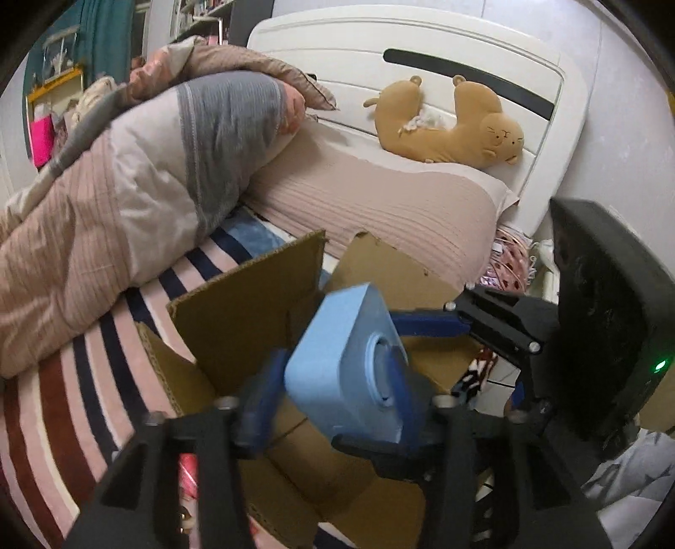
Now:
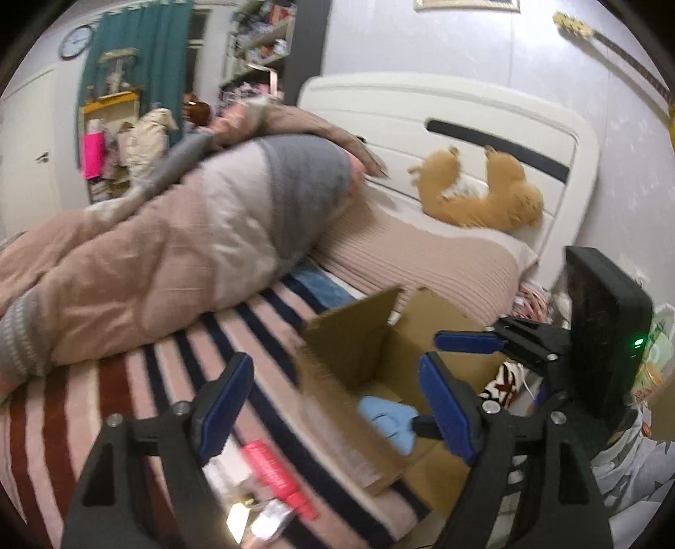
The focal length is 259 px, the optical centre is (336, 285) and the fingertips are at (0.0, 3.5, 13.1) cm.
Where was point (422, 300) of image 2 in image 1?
[361, 249]
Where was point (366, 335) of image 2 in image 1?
[291, 303]
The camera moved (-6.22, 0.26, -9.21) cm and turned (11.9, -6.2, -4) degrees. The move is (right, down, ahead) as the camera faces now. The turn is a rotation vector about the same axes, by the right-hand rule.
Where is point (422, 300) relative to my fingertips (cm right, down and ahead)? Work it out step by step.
Match in image 1: (361, 249)
Lens distortion: too large to triangulate
Depth by eye ~ 32.2 cm
Right of the camera ~ 11.1 cm
Down from the camera ~ 1.9 cm
Offset = (right, down, depth) - fingertips = (11.1, 1.9, 32.2) - (0.0, 3.5, 13.1) = (11.1, -1.6, 19.1) cm
Would closing now pinch that exact spot? no
